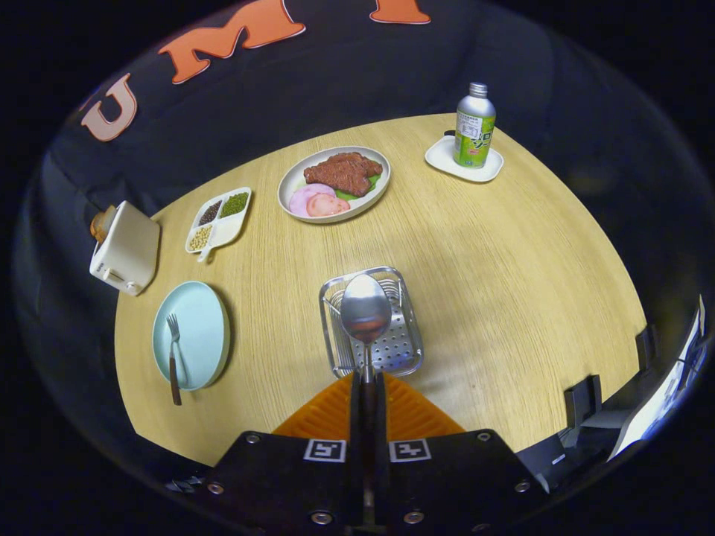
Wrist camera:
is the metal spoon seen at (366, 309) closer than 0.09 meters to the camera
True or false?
false

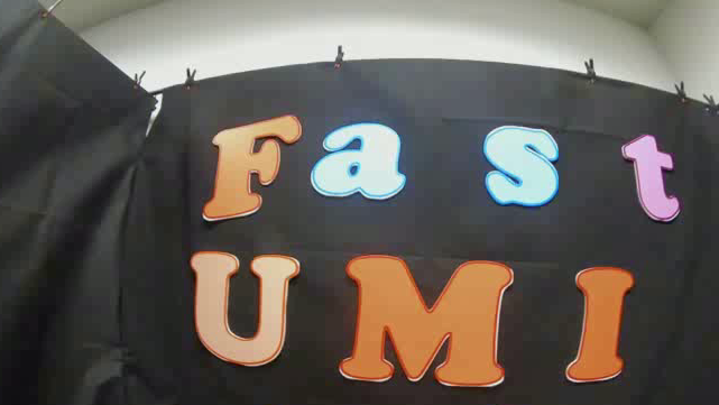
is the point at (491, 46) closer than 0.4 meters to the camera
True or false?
false

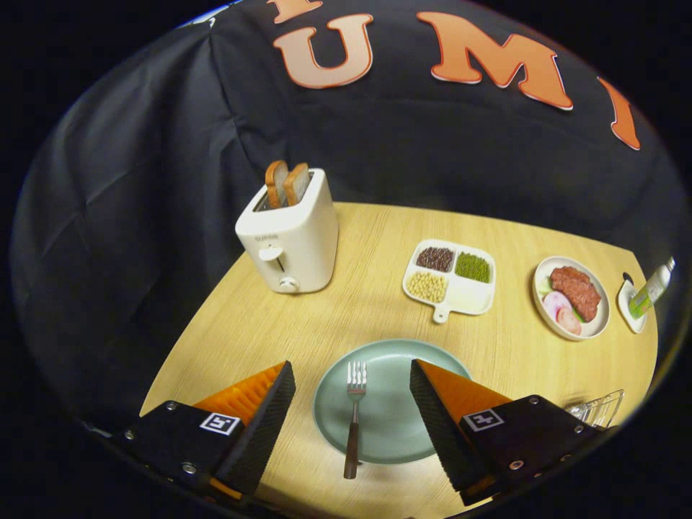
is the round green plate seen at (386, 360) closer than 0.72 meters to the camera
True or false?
true

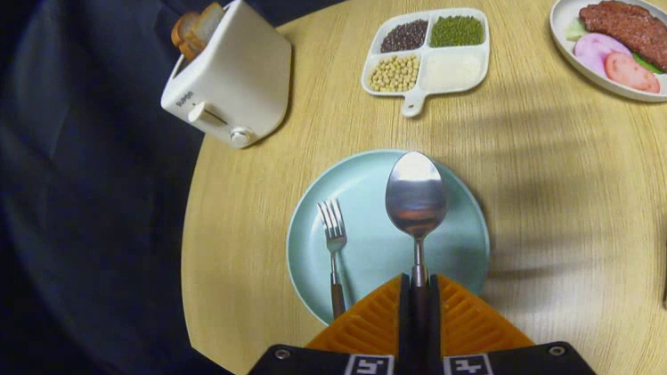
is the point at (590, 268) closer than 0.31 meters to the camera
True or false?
true

